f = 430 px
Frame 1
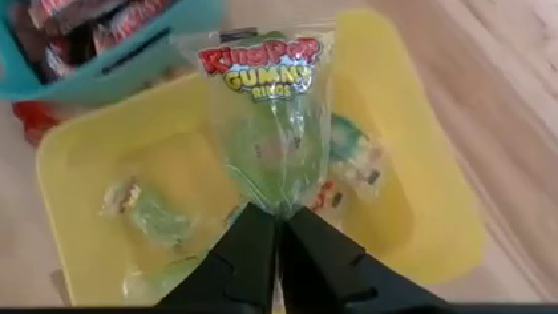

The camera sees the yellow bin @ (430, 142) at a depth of 7.9 inches.
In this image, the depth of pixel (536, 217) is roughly 10.0 inches.
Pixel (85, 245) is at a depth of 8.7 inches.
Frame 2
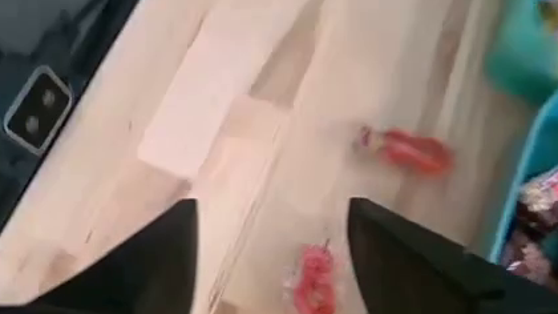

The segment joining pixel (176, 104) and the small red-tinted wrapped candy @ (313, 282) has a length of 5.7 inches.
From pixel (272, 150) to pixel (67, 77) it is 5.5 inches.
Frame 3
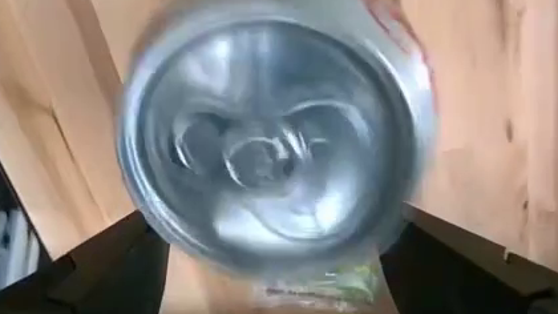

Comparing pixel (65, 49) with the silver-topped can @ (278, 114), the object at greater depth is pixel (65, 49).
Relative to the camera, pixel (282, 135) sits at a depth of 3.1 inches.
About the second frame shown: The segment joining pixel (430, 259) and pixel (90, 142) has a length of 9.8 inches.
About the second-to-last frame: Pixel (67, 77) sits 10.2 inches from the camera.
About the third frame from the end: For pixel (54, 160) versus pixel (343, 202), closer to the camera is pixel (54, 160).
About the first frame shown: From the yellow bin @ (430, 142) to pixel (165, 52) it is 5.7 inches.
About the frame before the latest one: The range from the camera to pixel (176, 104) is 11.3 inches.
